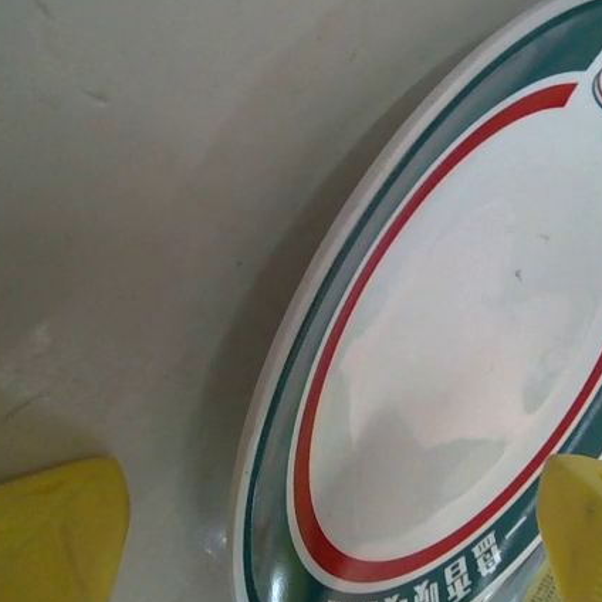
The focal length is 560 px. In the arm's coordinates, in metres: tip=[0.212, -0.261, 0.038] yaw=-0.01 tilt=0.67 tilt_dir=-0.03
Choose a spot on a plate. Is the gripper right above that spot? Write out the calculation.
Plate: pixel (490, 298)
Where the gripper would land: (292, 447)
Error right in the picture ≈ 0.065 m
Error up in the picture ≈ 0.006 m
Picture right, in the arm's axes = (cos(yaw), sin(yaw)) = (cos(-0.01), sin(-0.01)) = (1.000, -0.010)
Picture up, in the arm's axes = (-sin(yaw), cos(yaw)) = (0.010, 1.000)
Move = error right × picture right + error up × picture up = 0.065 × (1.000, -0.010) + 0.006 × (0.010, 1.000) = (0.065, 0.005) m
Target = tip + move = (0.212, -0.261) + (0.065, 0.005) = (0.277, -0.256) m
Length of the move = √(0.065² + 0.005²) = 0.065 m
Lined up (within 0.02 m)? 0.065 ≥ 0.02, so no
